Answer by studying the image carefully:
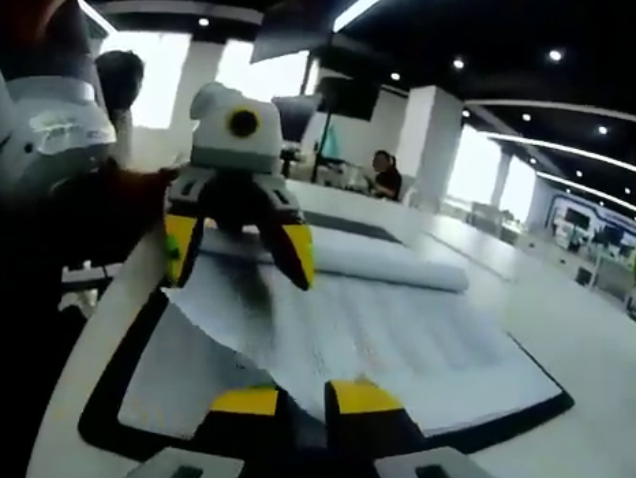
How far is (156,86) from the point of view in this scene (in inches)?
148.52

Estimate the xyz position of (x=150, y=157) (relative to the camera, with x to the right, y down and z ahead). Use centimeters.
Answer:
(-277.7, -138.5, 412.6)

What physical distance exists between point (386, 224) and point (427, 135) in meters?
4.312

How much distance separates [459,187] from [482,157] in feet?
3.047

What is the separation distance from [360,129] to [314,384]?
5.256m

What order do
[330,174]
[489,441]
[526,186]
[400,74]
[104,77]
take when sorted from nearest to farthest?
[489,441], [104,77], [330,174], [400,74], [526,186]

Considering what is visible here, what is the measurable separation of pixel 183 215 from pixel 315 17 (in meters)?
1.198

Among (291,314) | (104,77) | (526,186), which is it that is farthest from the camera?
(526,186)

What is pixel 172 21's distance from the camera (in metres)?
3.247

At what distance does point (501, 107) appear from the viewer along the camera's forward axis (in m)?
3.986

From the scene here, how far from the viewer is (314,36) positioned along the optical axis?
96.1 cm

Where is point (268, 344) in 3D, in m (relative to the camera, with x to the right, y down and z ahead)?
(-0.030, 0.064, 0.165)

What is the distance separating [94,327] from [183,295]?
0.072m

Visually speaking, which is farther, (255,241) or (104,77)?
(104,77)

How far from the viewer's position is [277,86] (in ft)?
14.155

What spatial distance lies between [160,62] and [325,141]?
12.220 ft

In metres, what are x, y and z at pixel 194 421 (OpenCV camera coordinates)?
(-0.053, 0.079, 0.099)

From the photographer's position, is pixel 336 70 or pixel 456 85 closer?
pixel 456 85

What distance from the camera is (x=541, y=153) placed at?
15.918ft

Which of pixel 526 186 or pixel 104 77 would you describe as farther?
pixel 526 186

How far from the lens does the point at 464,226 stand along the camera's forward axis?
111.6 centimetres

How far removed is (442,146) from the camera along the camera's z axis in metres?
4.420

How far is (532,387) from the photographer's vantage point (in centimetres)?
16.1
